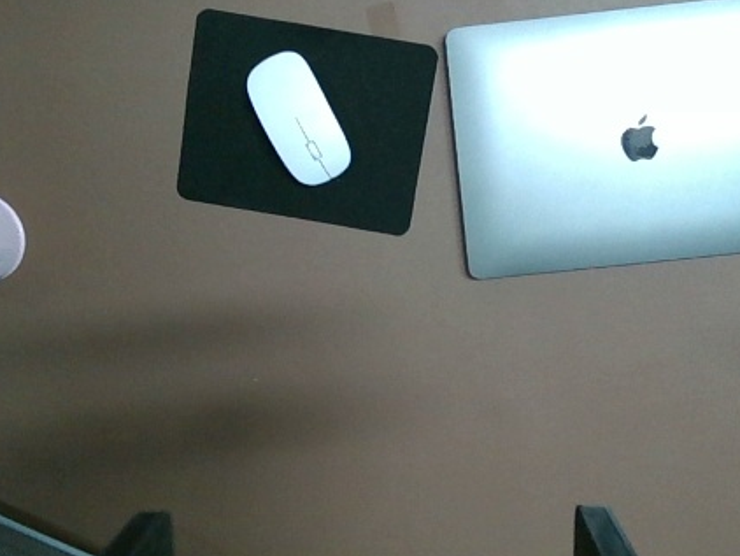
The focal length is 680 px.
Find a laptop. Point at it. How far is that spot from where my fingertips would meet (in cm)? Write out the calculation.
Where the fingertips would meet: pixel (378, 524), depth ≈ 16.4 cm
Laptop: pixel (639, 135), depth ≈ 57.0 cm
Forward = object depth - fingertip depth = 57.0 - 16.4 = 40.6 cm
Right of the fingertips ≈ 19.3 cm
Down from the fingertips ≈ -17.2 cm
Distance = √(forward² + right² + down²) = √(40.6² + 19.3² + (-17.2)²) = 48.1 cm
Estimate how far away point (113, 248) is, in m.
0.605
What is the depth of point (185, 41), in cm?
57.5
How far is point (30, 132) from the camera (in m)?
0.592
